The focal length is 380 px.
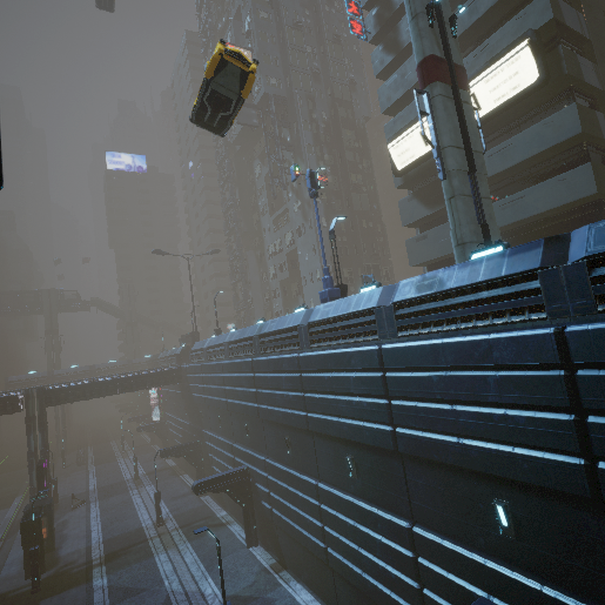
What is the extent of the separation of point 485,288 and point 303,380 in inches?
401

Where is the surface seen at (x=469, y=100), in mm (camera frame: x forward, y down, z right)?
(14355, -7907, 6535)

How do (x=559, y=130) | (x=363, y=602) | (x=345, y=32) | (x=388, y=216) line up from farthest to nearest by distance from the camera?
1. (x=388, y=216)
2. (x=345, y=32)
3. (x=559, y=130)
4. (x=363, y=602)

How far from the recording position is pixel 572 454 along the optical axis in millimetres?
8222

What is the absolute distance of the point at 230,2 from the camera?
2138 inches

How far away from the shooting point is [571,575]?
8466 mm

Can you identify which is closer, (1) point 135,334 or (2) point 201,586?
(2) point 201,586

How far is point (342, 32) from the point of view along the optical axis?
52.1 meters

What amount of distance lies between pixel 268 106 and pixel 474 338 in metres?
45.6

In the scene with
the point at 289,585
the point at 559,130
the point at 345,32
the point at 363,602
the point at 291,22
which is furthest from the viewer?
the point at 345,32

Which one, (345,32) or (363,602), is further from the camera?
(345,32)

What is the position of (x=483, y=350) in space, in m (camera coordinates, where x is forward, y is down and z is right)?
(9.67, 1.24, 4.71)

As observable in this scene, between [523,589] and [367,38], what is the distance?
108 feet

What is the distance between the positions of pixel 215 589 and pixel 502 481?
18.5m

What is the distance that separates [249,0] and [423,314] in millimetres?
51214

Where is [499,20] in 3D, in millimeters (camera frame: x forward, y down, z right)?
(21176, -16382, 11478)

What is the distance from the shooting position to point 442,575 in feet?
37.7

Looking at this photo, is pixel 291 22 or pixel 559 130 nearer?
pixel 559 130

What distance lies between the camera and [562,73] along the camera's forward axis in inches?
691

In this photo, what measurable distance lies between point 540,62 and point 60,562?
42202 millimetres

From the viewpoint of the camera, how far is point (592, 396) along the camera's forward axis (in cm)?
761

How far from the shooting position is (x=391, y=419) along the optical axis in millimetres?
13023

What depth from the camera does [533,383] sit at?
8614 millimetres
